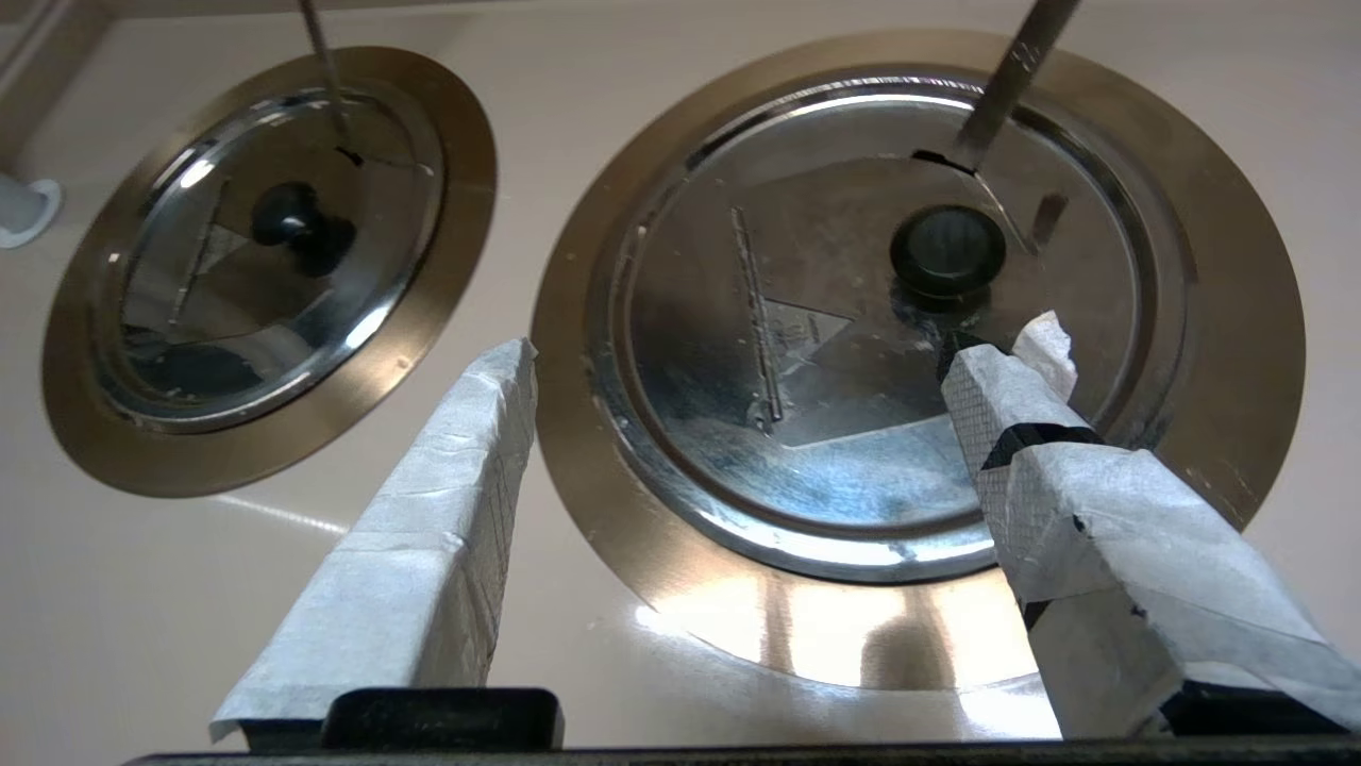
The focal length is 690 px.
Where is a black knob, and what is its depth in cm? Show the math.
Location: (946, 250)
Opposite edges: (897, 275), (1000, 227)
Size in the image = sqrt((1000 - 897)**2 + (275 - 227)**2) = 114 px
Actual size ~ 4.4 cm
Distance from the camera = focal length * actual size / size in the image = 690 * 4.4 / 114 = 26.6 cm
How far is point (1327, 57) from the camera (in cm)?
26.7
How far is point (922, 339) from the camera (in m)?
0.265
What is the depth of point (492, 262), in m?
0.341
